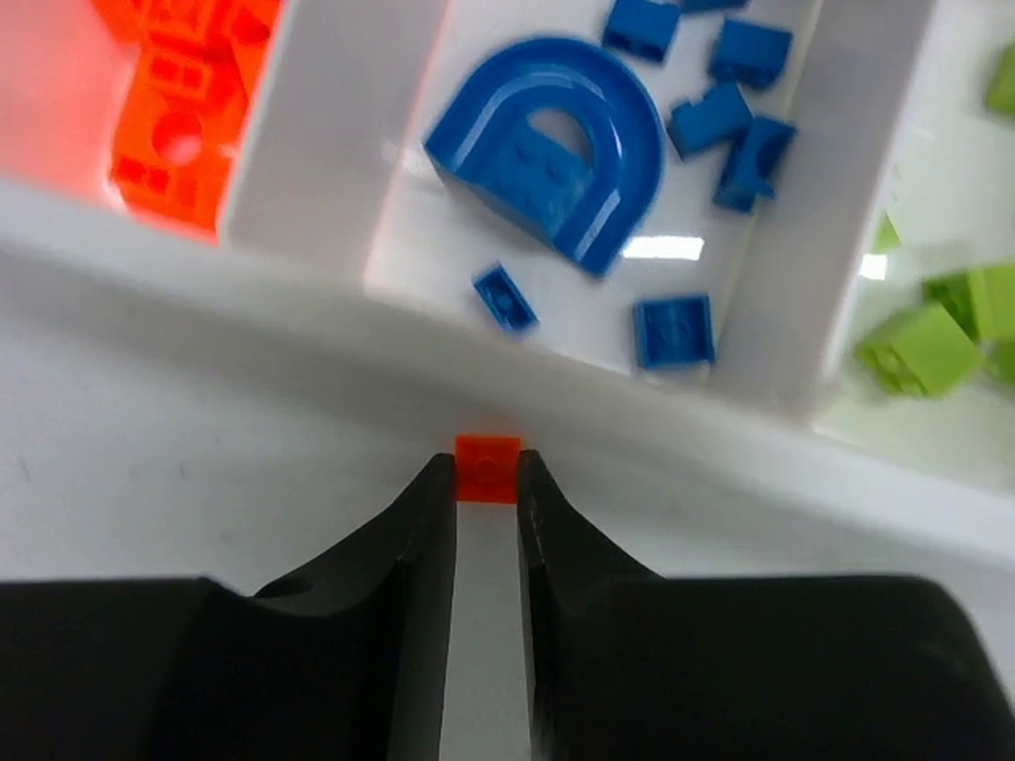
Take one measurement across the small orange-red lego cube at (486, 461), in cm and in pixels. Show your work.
Real size ≈ 1.6 cm
Edges: (484, 503), (488, 435)
Apparent size = √((488 − 484)² + (503 − 435)²) = 68 px
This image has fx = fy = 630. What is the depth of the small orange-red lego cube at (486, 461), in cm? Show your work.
Depth = focal length × real size / apparent size = 630 × 1.6 / 68 = 14.8 cm
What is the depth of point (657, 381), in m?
0.14
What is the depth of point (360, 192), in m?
0.13
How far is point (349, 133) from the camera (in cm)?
11.9
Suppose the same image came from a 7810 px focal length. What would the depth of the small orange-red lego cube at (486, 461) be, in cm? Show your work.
Depth = focal length × real size / apparent size = 7810 × 1.6 / 68 = 183.8 cm
